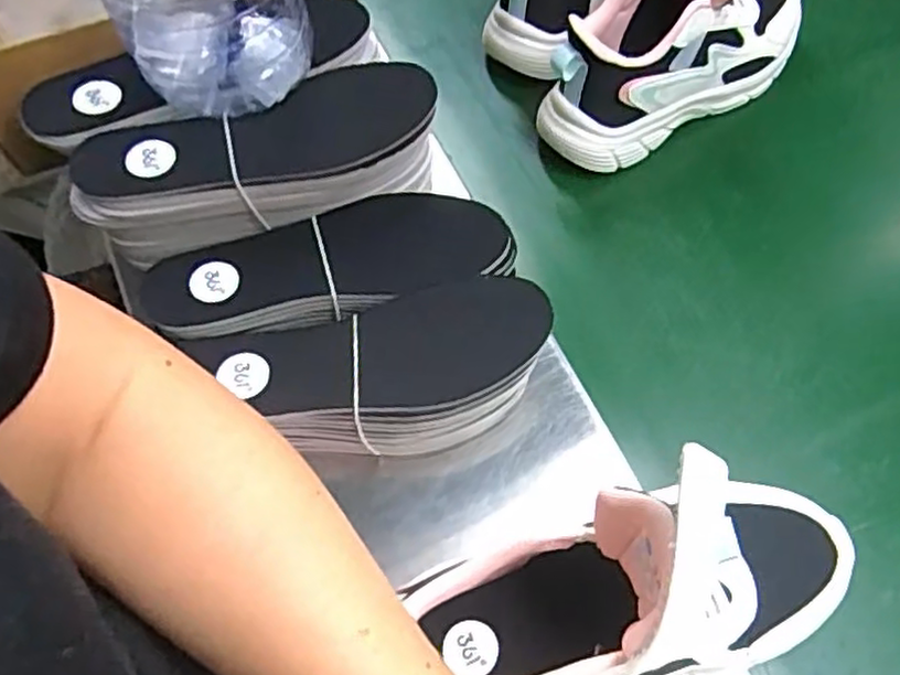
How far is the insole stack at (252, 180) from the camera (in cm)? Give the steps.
Edge pixels: (72, 210), (435, 110)
Real size ≈ 23.0 cm
Size in pixels = √((435 - 72)² + (210 - 110)²) = 377 px
Focal length ≈ 760 px
Depth = focal length · real size / size in pixels = 760 · 23.0 / 377 = 46.4 cm
